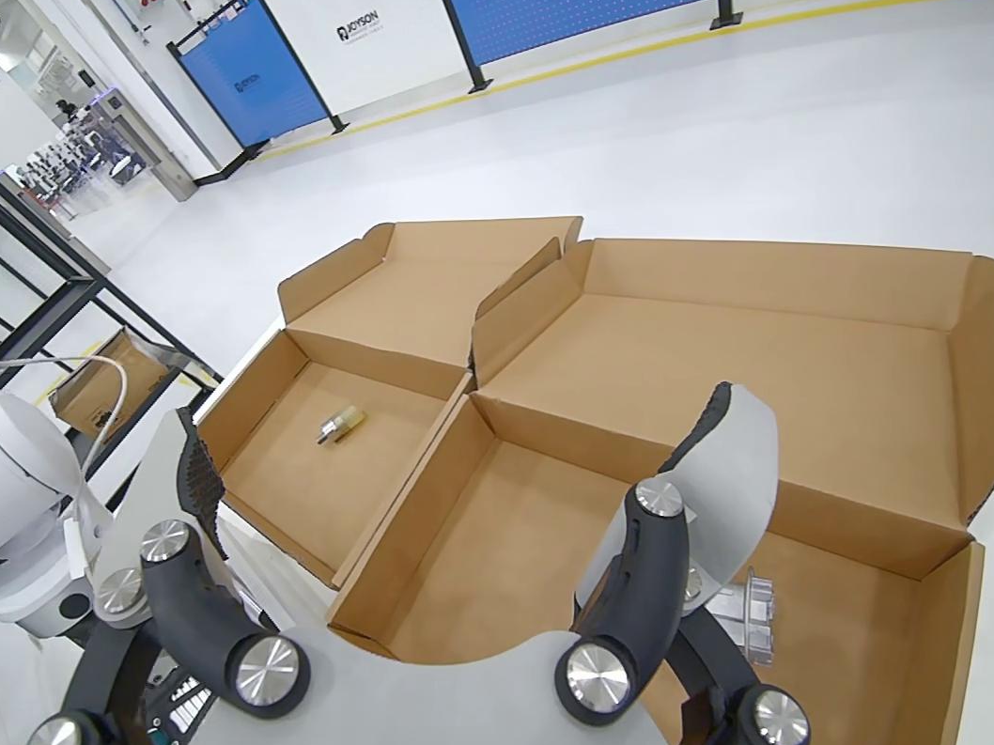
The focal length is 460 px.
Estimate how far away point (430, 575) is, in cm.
36.8
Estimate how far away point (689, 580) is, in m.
0.075
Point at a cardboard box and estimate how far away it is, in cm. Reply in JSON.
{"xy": [378, 323], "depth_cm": 54.6}
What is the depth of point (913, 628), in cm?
22.7
